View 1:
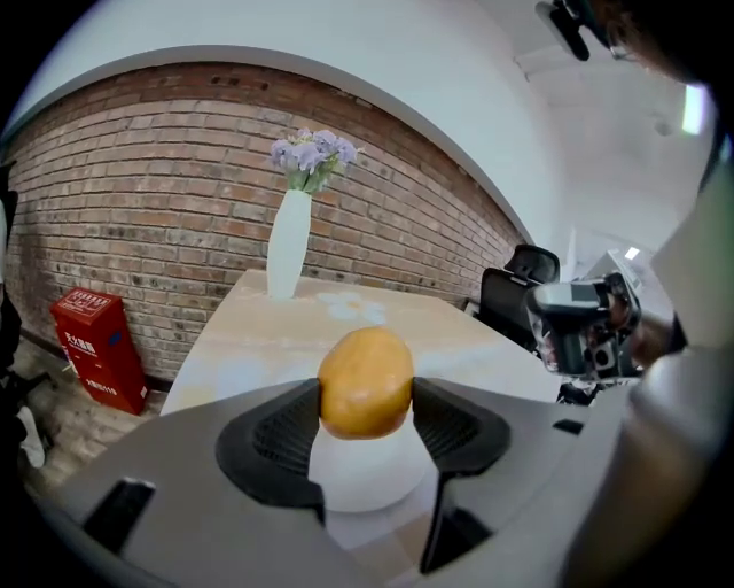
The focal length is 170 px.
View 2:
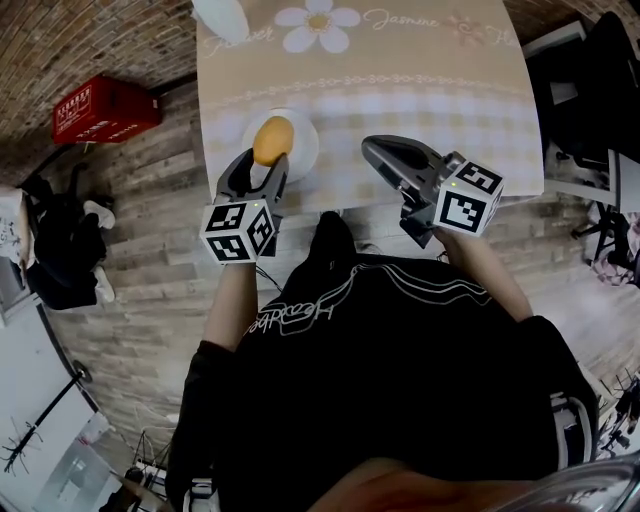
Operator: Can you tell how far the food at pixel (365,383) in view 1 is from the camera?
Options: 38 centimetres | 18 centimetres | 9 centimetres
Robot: 9 centimetres
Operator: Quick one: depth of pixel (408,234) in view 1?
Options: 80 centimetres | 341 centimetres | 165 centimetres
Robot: 80 centimetres
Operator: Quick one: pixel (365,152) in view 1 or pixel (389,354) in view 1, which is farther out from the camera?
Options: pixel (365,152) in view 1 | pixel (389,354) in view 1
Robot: pixel (365,152) in view 1
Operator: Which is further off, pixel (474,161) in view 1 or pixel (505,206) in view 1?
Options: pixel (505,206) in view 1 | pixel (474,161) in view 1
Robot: pixel (505,206) in view 1
